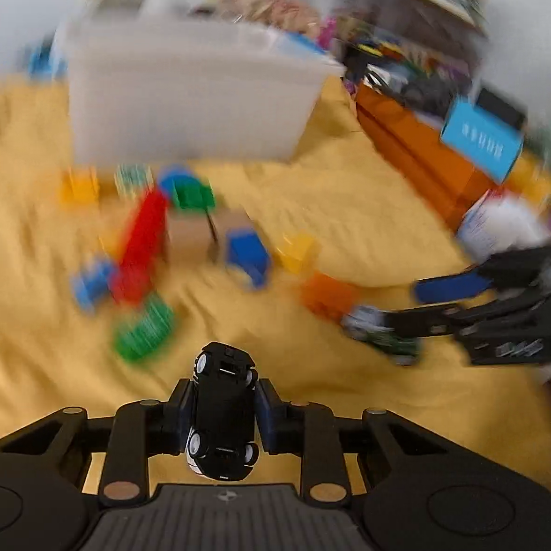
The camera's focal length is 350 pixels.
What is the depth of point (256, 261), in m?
0.22
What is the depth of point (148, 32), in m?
0.31
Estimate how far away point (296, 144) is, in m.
0.35
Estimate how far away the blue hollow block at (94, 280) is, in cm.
21.4
